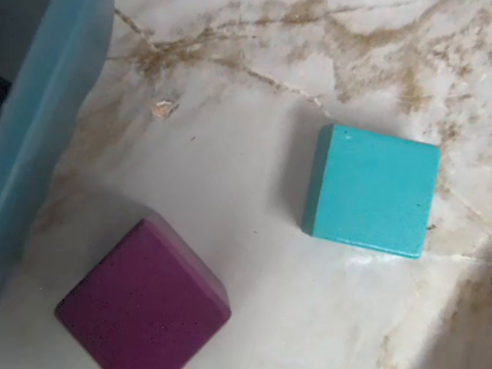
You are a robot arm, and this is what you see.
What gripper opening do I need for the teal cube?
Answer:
3.2 cm.
